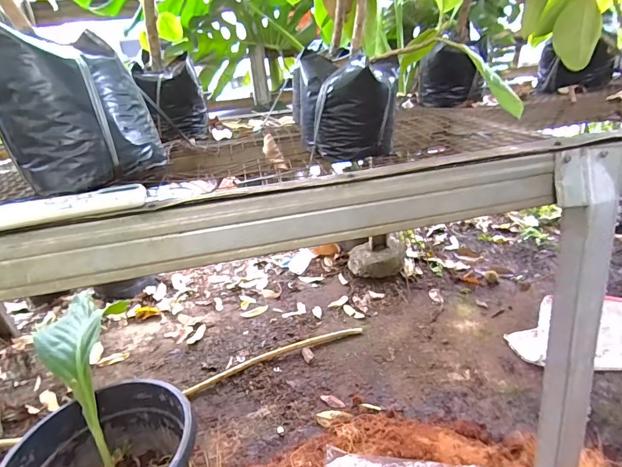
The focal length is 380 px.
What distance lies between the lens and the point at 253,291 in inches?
62.73

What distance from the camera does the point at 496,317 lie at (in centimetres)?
130.5

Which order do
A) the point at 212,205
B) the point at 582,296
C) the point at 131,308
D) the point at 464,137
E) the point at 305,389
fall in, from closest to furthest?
1. the point at 212,205
2. the point at 582,296
3. the point at 464,137
4. the point at 305,389
5. the point at 131,308

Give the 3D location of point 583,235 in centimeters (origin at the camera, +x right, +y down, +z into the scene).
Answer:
(38.0, 0.2, 53.3)

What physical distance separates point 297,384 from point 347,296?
44.8 cm

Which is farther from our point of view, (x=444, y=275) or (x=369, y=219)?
(x=444, y=275)

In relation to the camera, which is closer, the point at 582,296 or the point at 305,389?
the point at 582,296

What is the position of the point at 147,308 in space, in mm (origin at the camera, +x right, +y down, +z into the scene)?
(-651, 298, 1520)

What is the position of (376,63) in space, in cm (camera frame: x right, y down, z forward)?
(10.3, -26.6, 59.8)

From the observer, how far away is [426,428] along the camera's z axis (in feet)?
2.998

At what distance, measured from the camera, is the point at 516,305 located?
134.8 centimetres

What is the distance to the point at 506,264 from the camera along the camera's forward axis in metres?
1.611

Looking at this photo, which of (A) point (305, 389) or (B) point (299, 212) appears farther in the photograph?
(A) point (305, 389)

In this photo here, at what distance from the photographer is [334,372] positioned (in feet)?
3.777

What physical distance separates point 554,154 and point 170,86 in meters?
0.696

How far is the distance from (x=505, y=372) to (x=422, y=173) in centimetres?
86.7

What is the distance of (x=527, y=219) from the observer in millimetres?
1880

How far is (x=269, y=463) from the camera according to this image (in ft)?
2.905

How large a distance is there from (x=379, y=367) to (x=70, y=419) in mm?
793

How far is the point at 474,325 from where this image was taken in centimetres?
128.2

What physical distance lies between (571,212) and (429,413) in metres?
0.665

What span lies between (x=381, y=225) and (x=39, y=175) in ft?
1.489

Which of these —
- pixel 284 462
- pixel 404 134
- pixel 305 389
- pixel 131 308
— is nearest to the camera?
pixel 404 134
